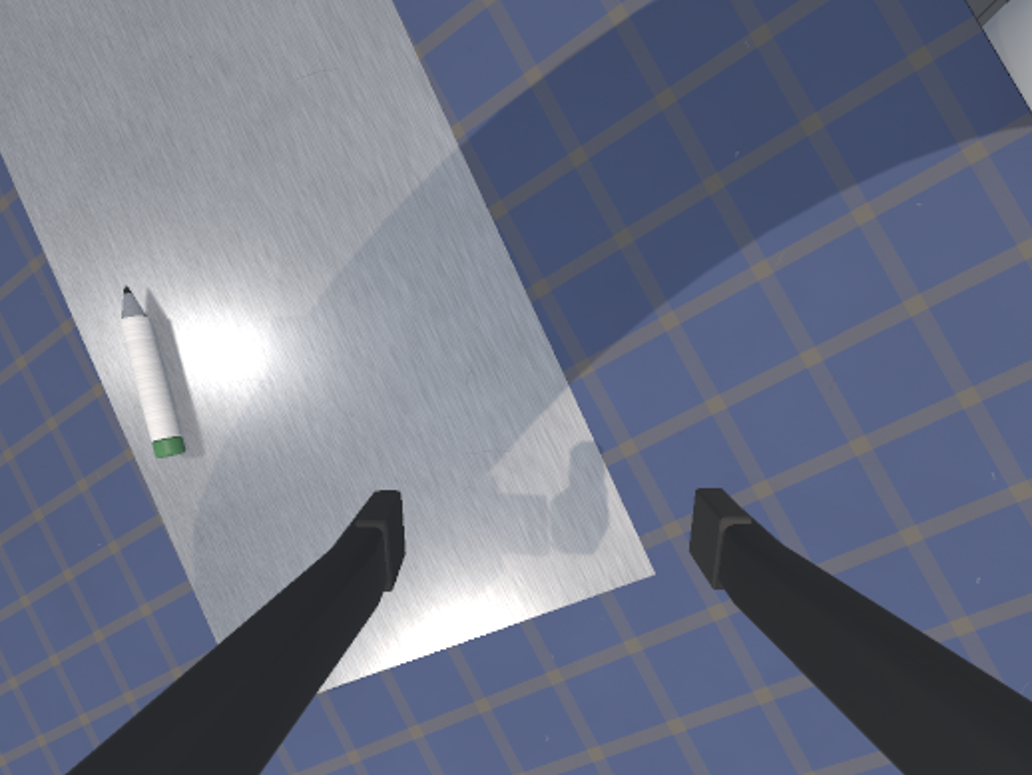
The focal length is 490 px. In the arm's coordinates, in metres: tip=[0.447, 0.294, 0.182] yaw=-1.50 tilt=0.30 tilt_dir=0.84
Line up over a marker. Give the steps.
Marker: pixel (150, 379)
Spot straight below the gripper: (574, 465)
Offset right in the picture ≈ -0.205 m
Offset up in the picture ≈ 0.040 m
Picture right, in the arm's axes = (cos(yaw), sin(yaw)) = (cos(-1.50), sin(-1.50)) = (0.071, -0.997)
Picture up, in the arm's axes = (-sin(yaw), cos(yaw)) = (0.997, 0.071)
Move = offset right × picture right + offset up × picture up = -0.205 × (0.071, -0.997) + 0.040 × (0.997, 0.071) = (0.025, 0.207) m
Target = tip + move = (0.447, 0.294) + (0.025, 0.207) = (0.472, 0.501) m
Distance to move = √(0.025² + 0.207²) = 0.209 m
Lined up to begin with (within 0.02 m)? 0.209 ≥ 0.02, so no
